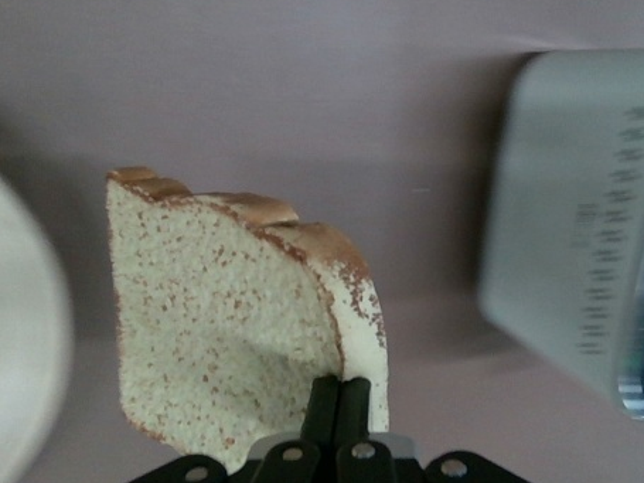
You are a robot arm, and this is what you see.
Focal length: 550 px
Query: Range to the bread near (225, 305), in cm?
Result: 18.8cm from the camera.
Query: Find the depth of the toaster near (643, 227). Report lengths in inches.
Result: Maybe 12.4in.
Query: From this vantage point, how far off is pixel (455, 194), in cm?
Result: Roughly 45.3cm from the viewpoint.
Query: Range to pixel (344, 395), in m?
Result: Its depth is about 0.149m.
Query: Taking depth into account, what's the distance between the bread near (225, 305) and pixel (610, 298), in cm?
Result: Straight line: 26.8cm.
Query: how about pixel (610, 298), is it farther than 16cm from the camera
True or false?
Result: True.
